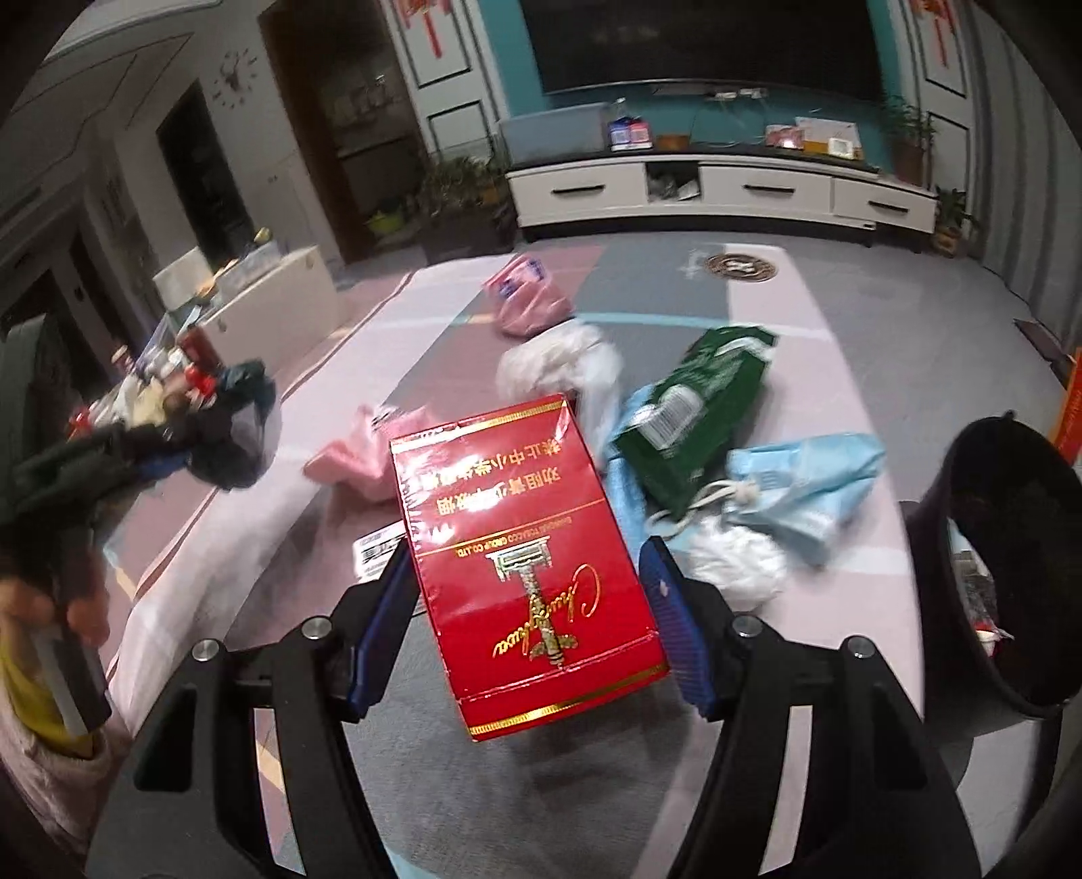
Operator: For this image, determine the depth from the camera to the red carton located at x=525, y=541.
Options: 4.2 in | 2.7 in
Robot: 4.2 in
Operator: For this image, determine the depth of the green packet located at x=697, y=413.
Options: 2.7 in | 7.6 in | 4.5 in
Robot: 7.6 in
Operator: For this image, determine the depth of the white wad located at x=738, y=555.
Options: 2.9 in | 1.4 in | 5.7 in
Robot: 5.7 in
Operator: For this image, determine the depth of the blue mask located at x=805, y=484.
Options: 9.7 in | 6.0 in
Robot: 6.0 in
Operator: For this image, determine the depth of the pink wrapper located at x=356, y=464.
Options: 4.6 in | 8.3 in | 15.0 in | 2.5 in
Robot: 8.3 in
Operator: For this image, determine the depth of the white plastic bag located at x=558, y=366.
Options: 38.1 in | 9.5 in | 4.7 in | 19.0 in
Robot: 9.5 in
